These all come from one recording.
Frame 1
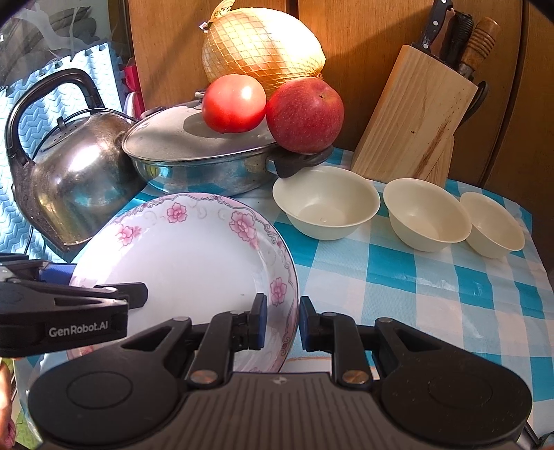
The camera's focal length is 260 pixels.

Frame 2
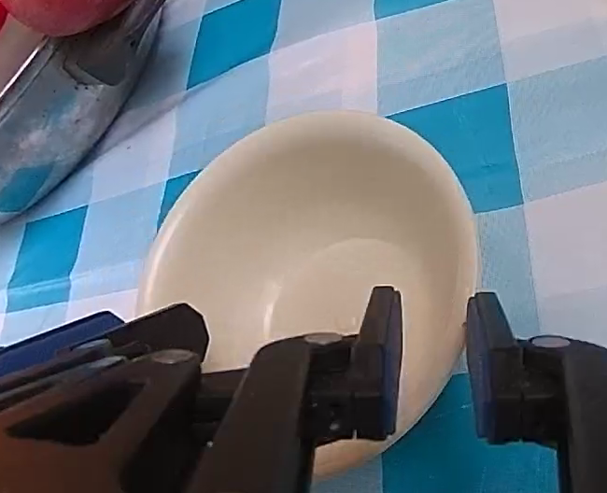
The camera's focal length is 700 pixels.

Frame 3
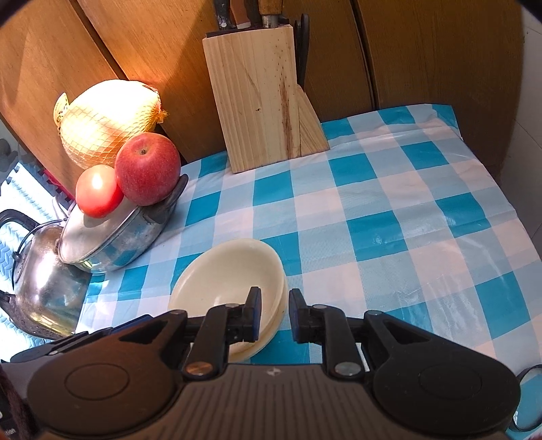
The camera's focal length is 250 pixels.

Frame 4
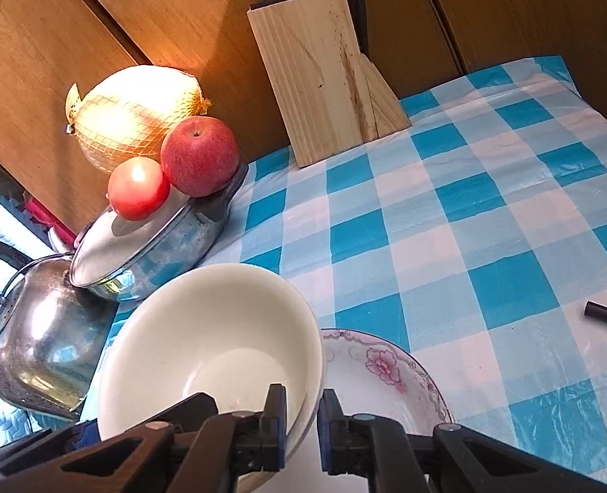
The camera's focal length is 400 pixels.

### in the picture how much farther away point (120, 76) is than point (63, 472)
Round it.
It's 0.36 m farther away.

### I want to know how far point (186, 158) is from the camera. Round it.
Looks like 0.37 m.

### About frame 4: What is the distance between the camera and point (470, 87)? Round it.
Roughly 0.46 m from the viewpoint.

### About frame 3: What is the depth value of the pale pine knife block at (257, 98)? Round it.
Close to 0.29 m.

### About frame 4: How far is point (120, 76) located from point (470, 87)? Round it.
roughly 0.44 m

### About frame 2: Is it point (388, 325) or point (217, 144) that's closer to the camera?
Point (388, 325), it seems.

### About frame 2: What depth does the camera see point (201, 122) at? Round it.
The camera is 0.33 m from point (201, 122).

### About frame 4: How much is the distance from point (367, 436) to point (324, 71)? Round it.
About 0.42 m apart.

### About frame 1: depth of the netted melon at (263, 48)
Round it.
The depth is 0.24 m.

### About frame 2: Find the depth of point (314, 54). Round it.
0.31 m, roughly.

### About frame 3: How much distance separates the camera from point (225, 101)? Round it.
0.29 m or so.

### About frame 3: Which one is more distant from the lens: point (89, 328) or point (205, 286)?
Point (89, 328) is further.

